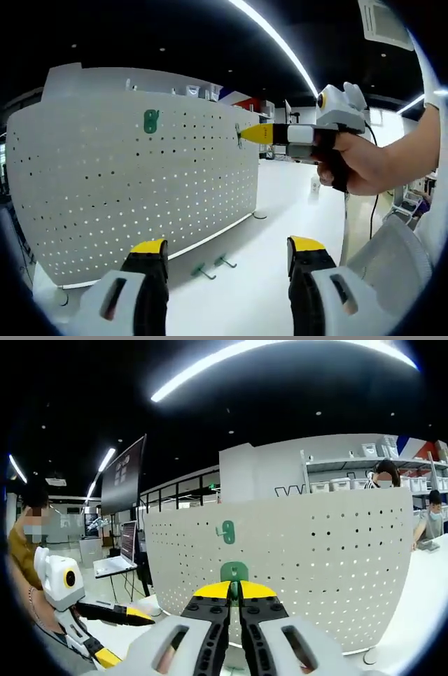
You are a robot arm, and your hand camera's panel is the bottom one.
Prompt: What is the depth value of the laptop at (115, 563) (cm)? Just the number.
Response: 64.4

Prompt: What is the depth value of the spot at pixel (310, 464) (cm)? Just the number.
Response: 185.1

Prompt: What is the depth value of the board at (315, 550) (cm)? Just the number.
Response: 20.7

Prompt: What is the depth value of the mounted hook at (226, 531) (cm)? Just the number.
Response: 28.7

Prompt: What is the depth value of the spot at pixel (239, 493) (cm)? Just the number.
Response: 283.7

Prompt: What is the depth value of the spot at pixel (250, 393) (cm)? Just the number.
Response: 157.2

